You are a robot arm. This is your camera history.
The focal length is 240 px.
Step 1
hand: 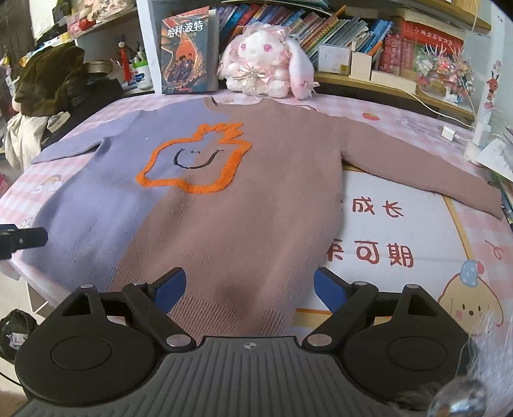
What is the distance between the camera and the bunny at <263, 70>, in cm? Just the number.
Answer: 44.5
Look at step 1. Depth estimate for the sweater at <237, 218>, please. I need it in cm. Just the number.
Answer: 22.7
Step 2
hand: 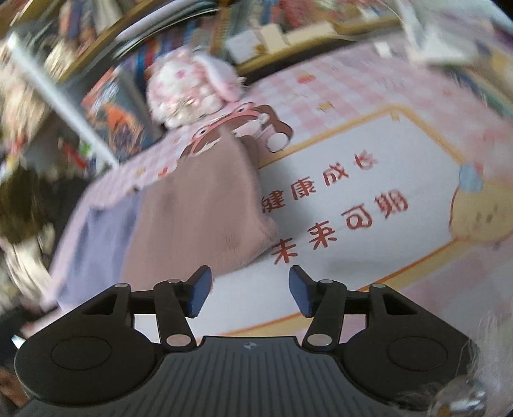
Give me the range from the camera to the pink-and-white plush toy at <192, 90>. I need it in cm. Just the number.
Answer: 44.9
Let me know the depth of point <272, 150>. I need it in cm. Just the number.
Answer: 31.1
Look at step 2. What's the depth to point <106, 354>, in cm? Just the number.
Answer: 4.5
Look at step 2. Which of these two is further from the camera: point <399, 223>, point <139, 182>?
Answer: point <139, 182>
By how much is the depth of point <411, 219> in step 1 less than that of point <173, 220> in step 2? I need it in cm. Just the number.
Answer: 6.7
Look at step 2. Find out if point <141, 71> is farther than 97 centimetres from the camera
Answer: no
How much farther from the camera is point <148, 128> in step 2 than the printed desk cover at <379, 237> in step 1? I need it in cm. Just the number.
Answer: 31.8
